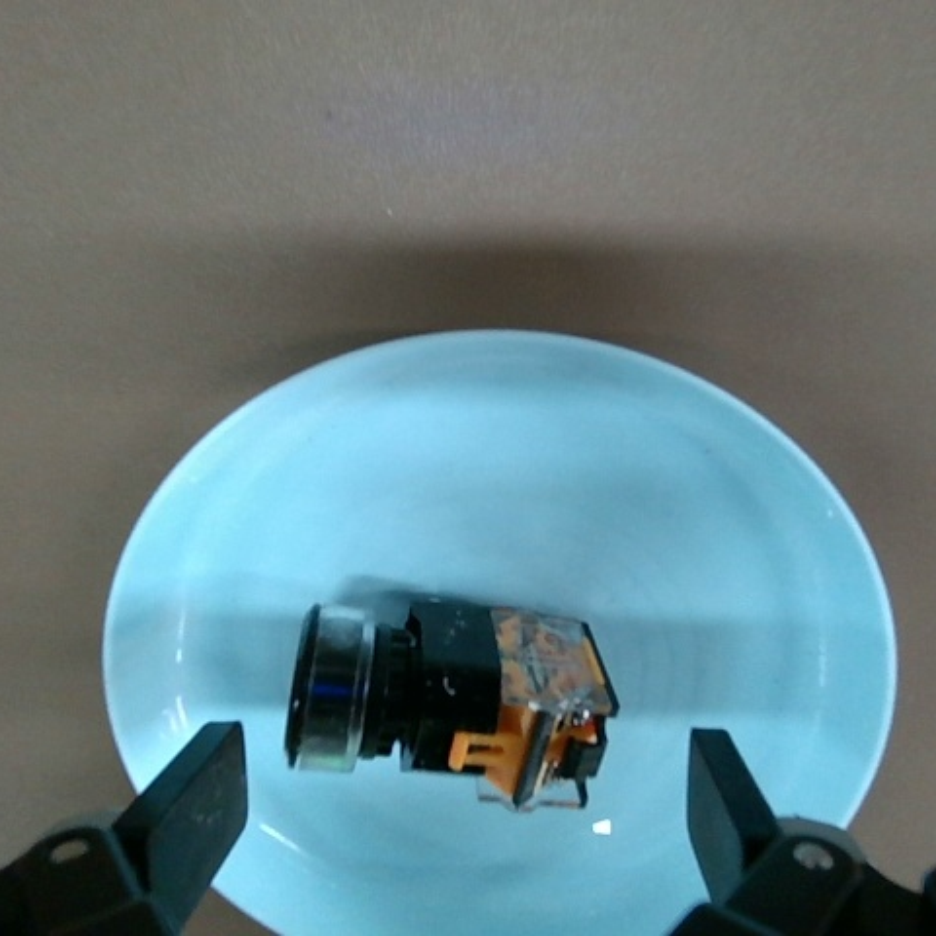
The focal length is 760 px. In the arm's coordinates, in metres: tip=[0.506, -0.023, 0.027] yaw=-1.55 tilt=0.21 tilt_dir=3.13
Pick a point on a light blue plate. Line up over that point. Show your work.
Light blue plate: pixel (546, 472)
Where the gripper would land: (473, 745)
Offset right in the picture ~ 0.017 m
Offset up in the picture ~ 0.053 m
Picture right, in the arm's axes = (cos(yaw), sin(yaw)) = (cos(-1.55), sin(-1.55)) = (0.021, -1.000)
Picture up, in the arm's axes = (-sin(yaw), cos(yaw)) = (1.000, 0.021)
Move = offset right * picture right + offset up * picture up = 0.017 * (0.021, -1.000) + 0.053 * (1.000, 0.021) = (0.053, -0.016) m
New position = tip + move = (0.506, -0.023) + (0.053, -0.016) = (0.559, -0.039) m
Length of the move = sqrt(0.053**2 + (-0.016)**2) = 0.055 m
Already lined up (within 0.02 m)? 0.055 >= 0.02, so no
